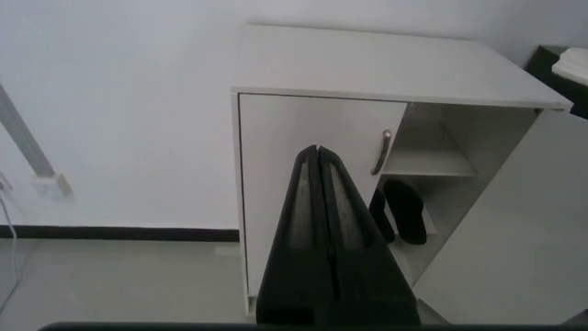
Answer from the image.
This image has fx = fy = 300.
closest between point (298, 59) and point (469, 255):
point (298, 59)
point-to-point distance point (61, 111)–point (142, 201) (millimetres):
379
closer to camera (point (460, 101) vs point (185, 211)):
point (460, 101)
range to point (61, 111) (millimetres):
811
point (142, 201) distance from lens (millimetres):
1056
sensor-to-point (159, 83) distance (millimetres):
772
